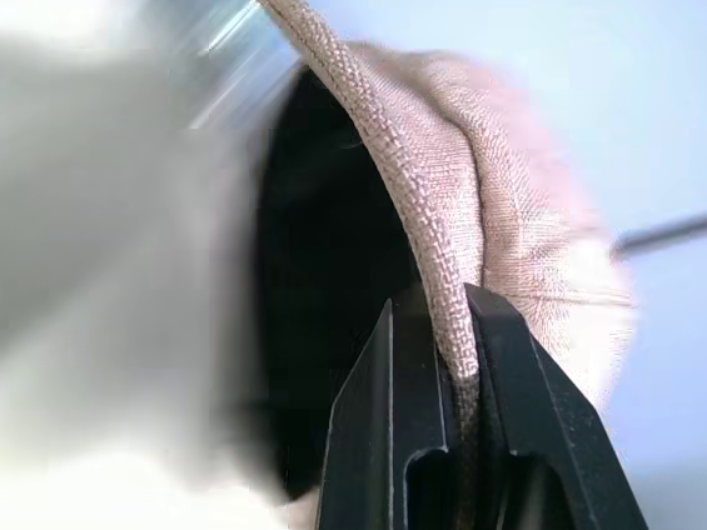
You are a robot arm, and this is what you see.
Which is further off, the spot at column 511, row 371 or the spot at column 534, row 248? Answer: the spot at column 534, row 248
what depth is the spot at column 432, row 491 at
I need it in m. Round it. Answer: ~0.06 metres
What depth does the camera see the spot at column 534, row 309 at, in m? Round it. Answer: ~0.11 metres
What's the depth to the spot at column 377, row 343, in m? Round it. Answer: ~0.07 metres
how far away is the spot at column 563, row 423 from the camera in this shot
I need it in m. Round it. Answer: ~0.06 metres
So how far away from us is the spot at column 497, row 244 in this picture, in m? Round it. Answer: ~0.11 metres
